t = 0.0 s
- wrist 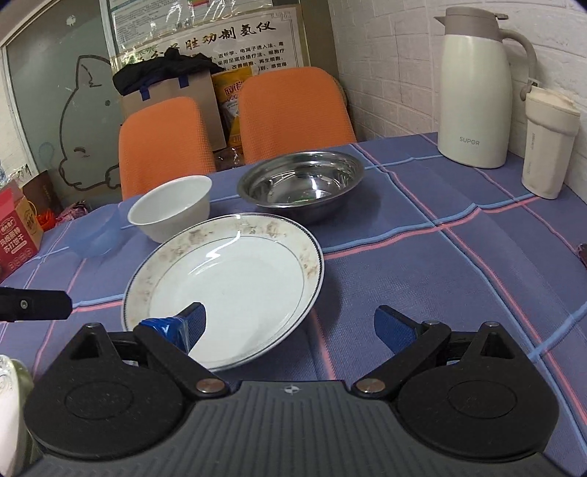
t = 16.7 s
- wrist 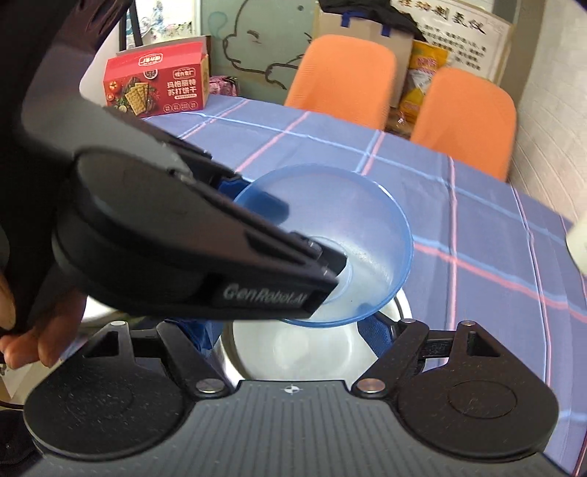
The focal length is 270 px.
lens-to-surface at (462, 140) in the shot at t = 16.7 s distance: 29.4in
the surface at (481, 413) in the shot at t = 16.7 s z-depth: 1.6in
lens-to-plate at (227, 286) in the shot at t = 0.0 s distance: 9.2in
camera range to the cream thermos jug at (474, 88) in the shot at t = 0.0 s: 11.9in
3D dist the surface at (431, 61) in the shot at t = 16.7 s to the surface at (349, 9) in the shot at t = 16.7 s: 16.4in
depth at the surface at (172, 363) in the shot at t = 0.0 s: 2.5in
